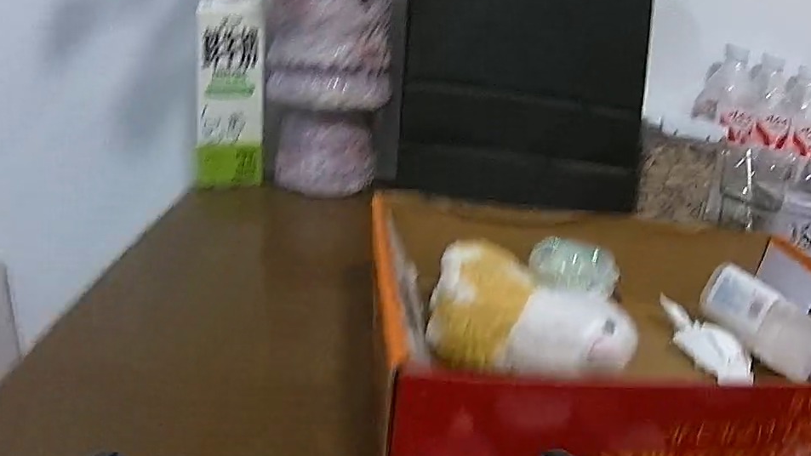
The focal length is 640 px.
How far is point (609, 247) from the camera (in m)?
0.435
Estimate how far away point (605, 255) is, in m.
0.395
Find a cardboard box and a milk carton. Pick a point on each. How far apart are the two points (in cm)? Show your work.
Cardboard box: pixel (656, 423), depth ≈ 22.9 cm
Milk carton: pixel (231, 16), depth ≈ 61.9 cm
Gap across the image ≈ 42.1 cm
Depth gap = 61.9 - 22.9 = 39.0 cm
Straight-line distance = sqrt(gap across the image^2 + depth gap^2) = sqrt(42.1^2 + 39.0^2) = 57.4 cm
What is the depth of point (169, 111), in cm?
76.7
